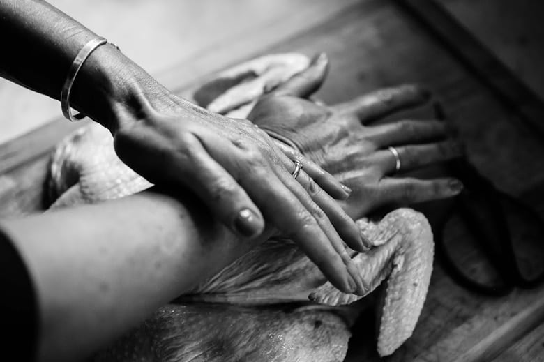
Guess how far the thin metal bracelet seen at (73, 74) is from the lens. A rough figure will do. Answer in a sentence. From where the picture was taken, the thin metal bracelet seen at (73, 74) is about 0.64 m away.
